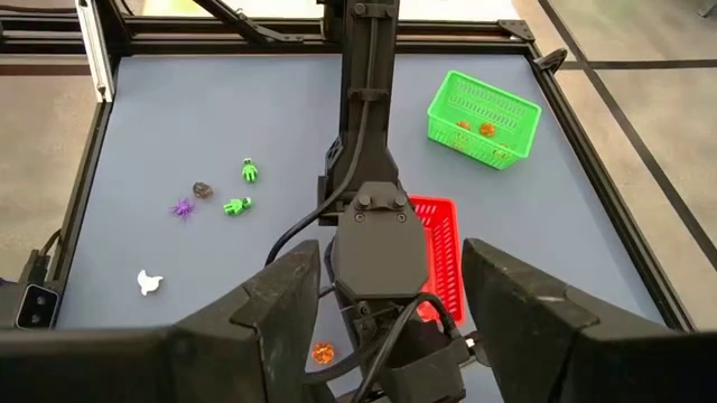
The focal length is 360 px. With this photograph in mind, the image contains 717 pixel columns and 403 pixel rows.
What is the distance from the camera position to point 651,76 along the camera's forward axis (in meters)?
2.103

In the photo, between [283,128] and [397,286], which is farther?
[283,128]

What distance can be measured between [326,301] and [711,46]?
3.175 metres

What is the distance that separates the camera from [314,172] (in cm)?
52.0

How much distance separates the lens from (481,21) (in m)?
0.721

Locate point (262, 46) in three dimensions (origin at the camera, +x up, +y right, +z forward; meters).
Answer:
(0.267, -0.159, 0.626)

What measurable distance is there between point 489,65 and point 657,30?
2547 mm

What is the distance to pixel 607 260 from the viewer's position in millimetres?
501

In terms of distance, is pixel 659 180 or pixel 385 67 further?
pixel 659 180

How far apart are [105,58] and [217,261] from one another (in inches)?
14.27

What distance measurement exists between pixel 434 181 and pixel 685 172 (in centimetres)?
189.6

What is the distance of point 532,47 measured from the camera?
70.0 cm

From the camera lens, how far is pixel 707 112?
197.4 cm

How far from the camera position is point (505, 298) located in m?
0.081

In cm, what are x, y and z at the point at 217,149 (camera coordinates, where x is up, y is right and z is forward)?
(7.5, -19.7, 52.3)

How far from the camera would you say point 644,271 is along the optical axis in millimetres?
489

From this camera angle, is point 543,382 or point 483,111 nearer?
point 543,382

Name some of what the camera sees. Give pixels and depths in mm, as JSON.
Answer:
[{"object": "purple spider", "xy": [180, 209], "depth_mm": 465}]
